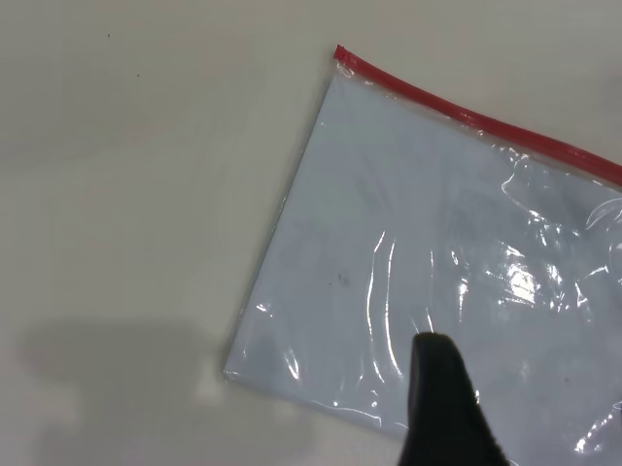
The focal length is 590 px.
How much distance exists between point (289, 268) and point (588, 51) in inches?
11.83

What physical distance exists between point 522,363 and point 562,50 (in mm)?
246

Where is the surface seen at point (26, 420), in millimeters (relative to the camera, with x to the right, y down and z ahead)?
(-158, 99, 327)

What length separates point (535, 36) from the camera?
18.33 inches

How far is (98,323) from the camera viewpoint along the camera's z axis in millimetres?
347

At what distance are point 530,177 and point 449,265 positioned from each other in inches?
3.64

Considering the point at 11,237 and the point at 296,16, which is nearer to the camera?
the point at 11,237

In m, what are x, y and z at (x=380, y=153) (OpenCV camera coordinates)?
(0.044, -0.060, 0.414)

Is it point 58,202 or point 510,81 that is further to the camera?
point 510,81

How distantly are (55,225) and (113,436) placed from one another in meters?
0.13

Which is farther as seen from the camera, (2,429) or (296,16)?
(296,16)

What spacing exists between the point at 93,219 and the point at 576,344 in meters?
0.33

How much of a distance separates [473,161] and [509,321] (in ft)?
0.38

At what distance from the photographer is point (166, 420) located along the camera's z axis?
1.131 ft

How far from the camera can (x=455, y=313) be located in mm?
403

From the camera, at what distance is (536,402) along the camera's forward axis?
1.312ft

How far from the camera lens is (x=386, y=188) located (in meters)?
0.41

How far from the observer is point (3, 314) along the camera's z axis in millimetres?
335

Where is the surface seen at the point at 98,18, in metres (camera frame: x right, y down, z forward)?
(-0.140, -0.142, 0.384)

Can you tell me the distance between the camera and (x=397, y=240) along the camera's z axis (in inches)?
15.92

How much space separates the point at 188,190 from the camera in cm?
37.6
